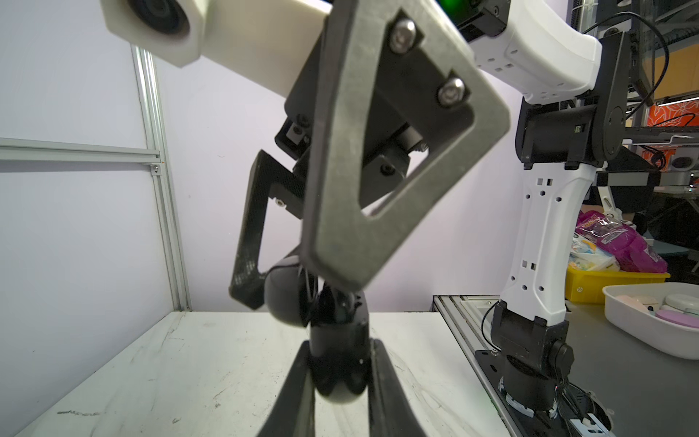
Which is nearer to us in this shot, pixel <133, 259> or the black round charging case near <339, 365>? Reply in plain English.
That's the black round charging case near <339, 365>.
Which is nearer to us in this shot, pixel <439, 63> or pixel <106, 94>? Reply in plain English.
That's pixel <439, 63>.
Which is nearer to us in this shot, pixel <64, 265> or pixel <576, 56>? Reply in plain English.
That's pixel <576, 56>.
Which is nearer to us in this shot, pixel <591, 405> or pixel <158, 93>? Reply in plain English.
That's pixel <591, 405>.
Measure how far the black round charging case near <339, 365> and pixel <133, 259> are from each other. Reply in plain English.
Close to 708 mm.
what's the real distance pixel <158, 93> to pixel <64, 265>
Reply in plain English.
I'd say 411 mm.
